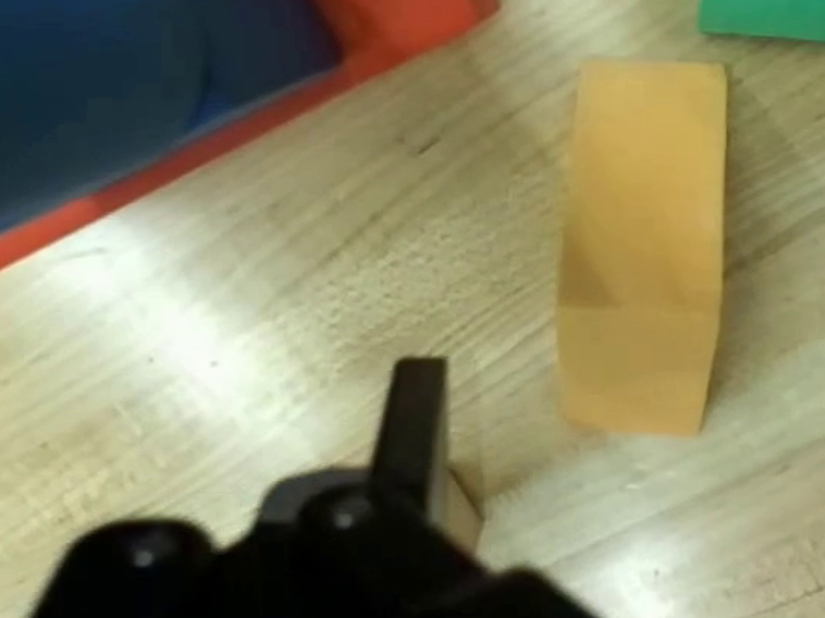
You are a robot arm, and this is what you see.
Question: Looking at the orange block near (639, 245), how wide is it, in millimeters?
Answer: Around 38 millimeters, I'd say.

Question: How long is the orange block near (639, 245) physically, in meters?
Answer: I'd put the orange block near (639, 245) at 0.095 meters.

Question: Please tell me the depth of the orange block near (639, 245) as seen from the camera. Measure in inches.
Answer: Close to 10.2 inches.

